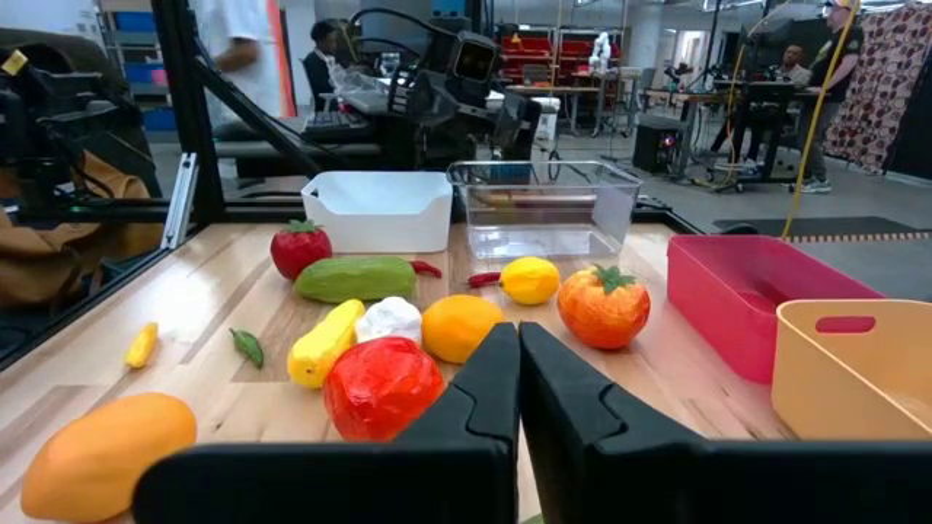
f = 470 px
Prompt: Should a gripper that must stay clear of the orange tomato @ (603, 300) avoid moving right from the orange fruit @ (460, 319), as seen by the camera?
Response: Yes.

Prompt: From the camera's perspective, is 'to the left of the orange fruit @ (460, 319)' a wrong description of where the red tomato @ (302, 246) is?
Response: No.

